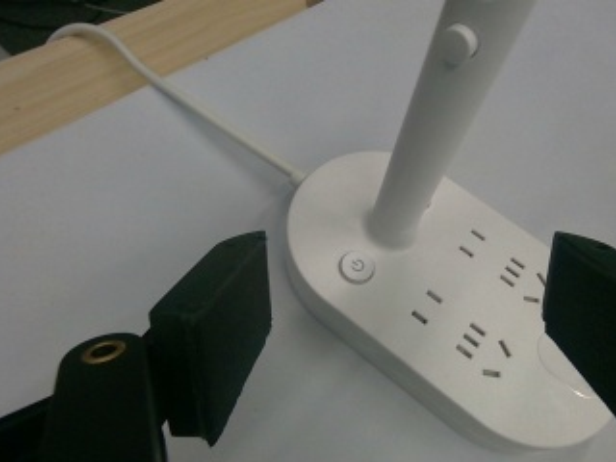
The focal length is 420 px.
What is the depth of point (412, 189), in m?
0.164
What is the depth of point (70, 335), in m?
0.184
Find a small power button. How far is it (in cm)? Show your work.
Location: (357, 264)
Edge pixels: (345, 255), (369, 280)
Size in pixels = √((369 − 345)² + (280 − 255)²) = 35 px
Physical size ≈ 1.6 cm
Distance from the camera = focal length × physical size / size in pixels = 420 × 1.6 / 35 = 19.2 cm
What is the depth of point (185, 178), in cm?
23.4
